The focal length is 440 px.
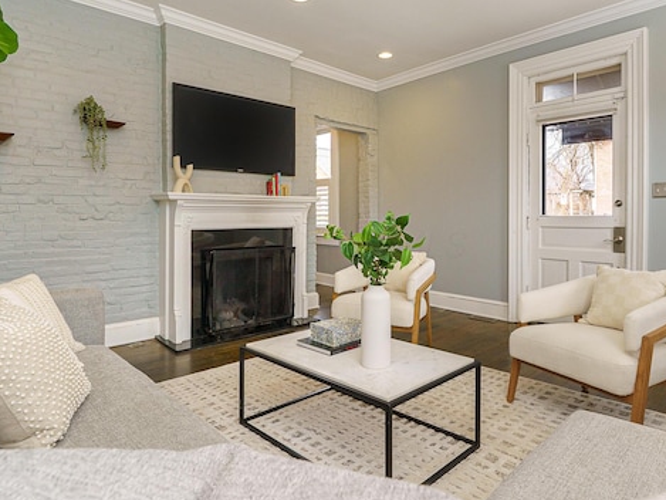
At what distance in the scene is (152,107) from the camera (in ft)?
12.6

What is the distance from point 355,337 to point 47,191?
2652 millimetres

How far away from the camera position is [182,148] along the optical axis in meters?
3.89

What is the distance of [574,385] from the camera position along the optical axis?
2.62 m

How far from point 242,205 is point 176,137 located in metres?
0.77

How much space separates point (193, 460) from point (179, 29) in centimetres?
410

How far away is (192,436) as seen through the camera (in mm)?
1243

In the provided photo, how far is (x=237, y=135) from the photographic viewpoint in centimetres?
419

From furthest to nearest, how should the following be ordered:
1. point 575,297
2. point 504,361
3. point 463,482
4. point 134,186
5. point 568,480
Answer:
1. point 134,186
2. point 504,361
3. point 575,297
4. point 463,482
5. point 568,480

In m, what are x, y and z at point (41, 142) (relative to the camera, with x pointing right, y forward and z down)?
(-2.08, 3.39, -0.78)

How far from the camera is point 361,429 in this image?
2.16m

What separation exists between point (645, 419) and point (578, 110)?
2.69m

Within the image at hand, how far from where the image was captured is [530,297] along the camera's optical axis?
243 centimetres

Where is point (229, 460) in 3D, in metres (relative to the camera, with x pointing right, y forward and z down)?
(-0.12, 0.53, 0.25)

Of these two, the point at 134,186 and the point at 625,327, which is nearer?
the point at 625,327

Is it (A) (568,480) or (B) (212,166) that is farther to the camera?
(B) (212,166)

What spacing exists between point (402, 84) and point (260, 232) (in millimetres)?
2540

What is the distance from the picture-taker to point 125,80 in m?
3.70

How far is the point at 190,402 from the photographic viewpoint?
2575mm

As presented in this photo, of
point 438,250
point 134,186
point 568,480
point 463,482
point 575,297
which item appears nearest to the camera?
point 568,480

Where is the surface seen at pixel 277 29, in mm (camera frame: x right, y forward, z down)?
(-488, 4030, -2006)

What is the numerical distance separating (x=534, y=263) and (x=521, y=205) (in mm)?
576

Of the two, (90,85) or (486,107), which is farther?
(486,107)
